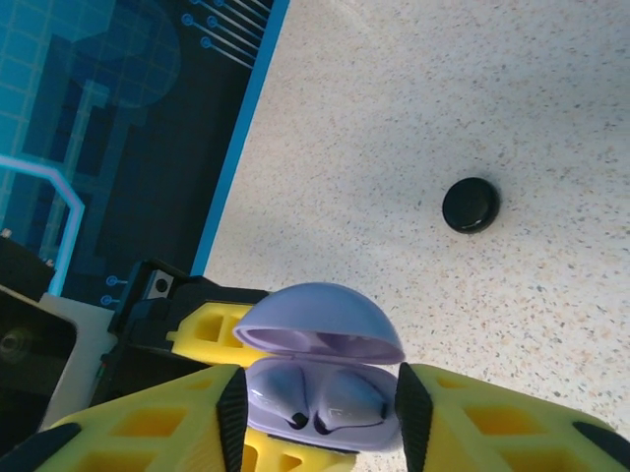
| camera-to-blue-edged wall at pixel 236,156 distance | 69.8 centimetres. |
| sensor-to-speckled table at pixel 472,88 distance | 36.3 centimetres. |
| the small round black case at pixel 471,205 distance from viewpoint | 32.3 centimetres. |
